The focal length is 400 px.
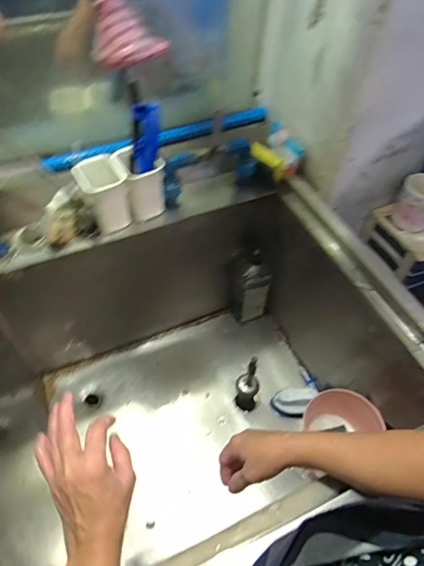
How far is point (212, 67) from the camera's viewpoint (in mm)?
924

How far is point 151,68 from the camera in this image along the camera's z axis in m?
0.847

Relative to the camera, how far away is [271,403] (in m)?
0.978

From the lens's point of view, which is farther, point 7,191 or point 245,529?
point 7,191

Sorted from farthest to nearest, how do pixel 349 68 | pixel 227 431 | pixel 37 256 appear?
1. pixel 227 431
2. pixel 37 256
3. pixel 349 68

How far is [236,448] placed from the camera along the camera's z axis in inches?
21.42

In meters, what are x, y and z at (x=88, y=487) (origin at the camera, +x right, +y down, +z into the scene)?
(-0.120, 0.199, 0.390)

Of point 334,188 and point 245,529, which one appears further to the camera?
point 334,188

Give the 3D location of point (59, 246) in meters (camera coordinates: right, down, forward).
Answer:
(-0.288, -0.069, 0.759)

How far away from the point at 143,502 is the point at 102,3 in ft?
2.841

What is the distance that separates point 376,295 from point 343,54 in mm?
396

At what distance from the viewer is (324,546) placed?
0.275 metres

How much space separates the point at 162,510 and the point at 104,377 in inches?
13.49

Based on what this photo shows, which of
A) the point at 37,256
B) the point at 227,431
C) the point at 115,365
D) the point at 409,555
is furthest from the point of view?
the point at 115,365

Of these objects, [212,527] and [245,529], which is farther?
[212,527]

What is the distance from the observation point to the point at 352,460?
0.462 meters

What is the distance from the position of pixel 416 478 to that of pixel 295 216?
21.11 inches

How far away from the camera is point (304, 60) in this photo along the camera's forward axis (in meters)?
0.729

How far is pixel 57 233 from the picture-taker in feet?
2.448

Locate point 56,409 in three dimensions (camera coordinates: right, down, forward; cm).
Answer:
(-17.4, 14.1, 44.9)

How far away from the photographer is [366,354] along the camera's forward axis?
1024 mm

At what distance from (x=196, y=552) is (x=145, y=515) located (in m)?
0.425

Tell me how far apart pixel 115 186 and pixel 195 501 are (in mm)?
662
